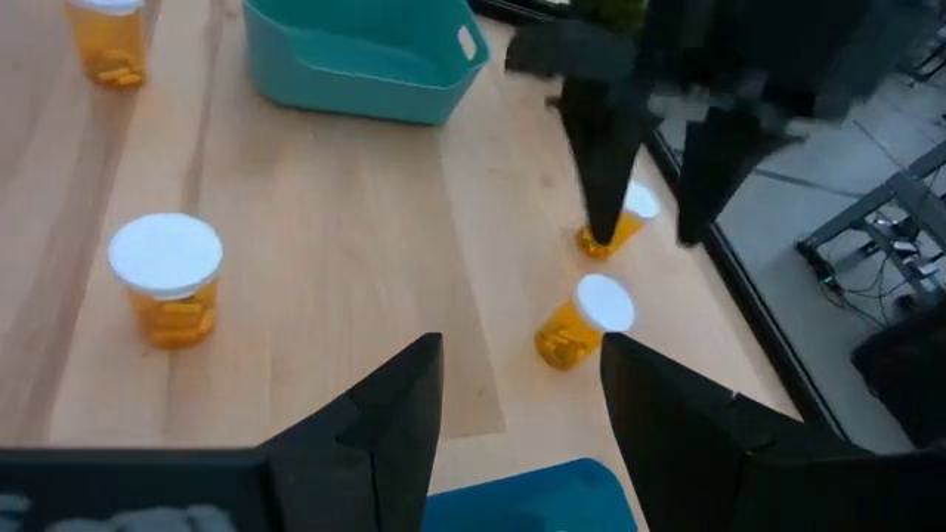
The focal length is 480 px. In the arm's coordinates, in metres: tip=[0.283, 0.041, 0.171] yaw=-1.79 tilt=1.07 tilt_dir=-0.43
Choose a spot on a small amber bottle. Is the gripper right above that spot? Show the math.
Small amber bottle: pixel (116, 24)
Where the gripper would land: (368, 514)
Gap right in the picture ≈ -0.213 m
Gap up in the picture ≈ 0.261 m
Picture right, in the arm's axes = (cos(yaw), sin(yaw)) = (cos(-1.79), sin(-1.79)) = (-0.217, -0.976)
Picture up, in the arm's axes = (-sin(yaw), cos(yaw)) = (0.976, -0.217)
Move = gap right · picture right + gap up · picture up = -0.213 · (-0.217, -0.976) + 0.261 · (0.976, -0.217) = (0.301, 0.151) m
Goal = tip + move = (0.283, 0.041) + (0.301, 0.151) = (0.584, 0.192) m
Length of the move = √(0.301² + 0.151²) = 0.337 m
Lined up (within 0.02 m)? 0.337 ≥ 0.02, so no
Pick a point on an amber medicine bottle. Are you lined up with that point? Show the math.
Amber medicine bottle: pixel (596, 312)
Where the gripper would land: (368, 514)
Gap right in the picture ≈ 0.117 m
Gap up in the picture ≈ 0.113 m
Picture right, in the arm's axes = (cos(yaw), sin(yaw)) = (cos(-1.79), sin(-1.79)) = (-0.217, -0.976)
Picture up, in the arm's axes = (-sin(yaw), cos(yaw)) = (0.976, -0.217)
Move = gap right · picture right + gap up · picture up = 0.117 · (-0.217, -0.976) + 0.113 · (0.976, -0.217) = (0.085, -0.139) m
Goal = tip + move = (0.283, 0.041) + (0.085, -0.139) = (0.368, -0.098) m
Length of the move = √(0.085² + (-0.139)²) = 0.163 m
Lined up (within 0.02 m)? 0.163 ≥ 0.02, so no
